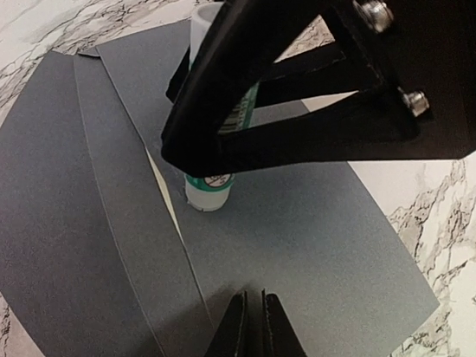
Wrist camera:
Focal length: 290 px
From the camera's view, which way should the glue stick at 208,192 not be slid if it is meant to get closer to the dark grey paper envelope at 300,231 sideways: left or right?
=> Left
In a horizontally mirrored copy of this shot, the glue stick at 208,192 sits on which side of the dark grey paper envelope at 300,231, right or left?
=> Right
